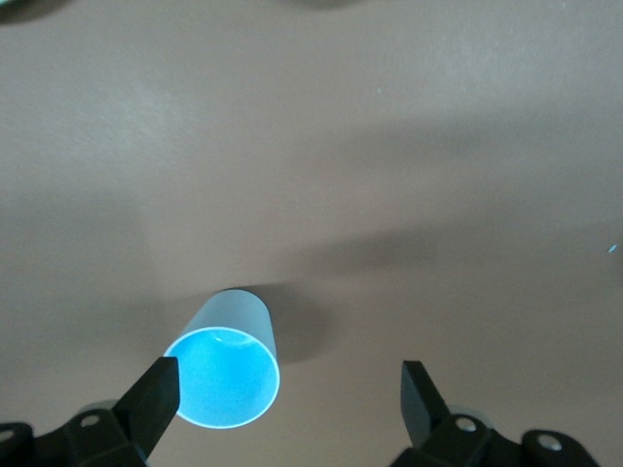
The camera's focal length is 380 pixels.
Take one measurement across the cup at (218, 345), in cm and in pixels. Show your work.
Actual span ≈ 9.1 cm
Edge pixels: (209, 299), (236, 426)
Span in the image = √((236 − 209)² + (426 − 299)²) = 130 px
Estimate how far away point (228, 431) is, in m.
0.356
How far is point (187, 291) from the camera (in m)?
0.314
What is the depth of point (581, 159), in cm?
30.3
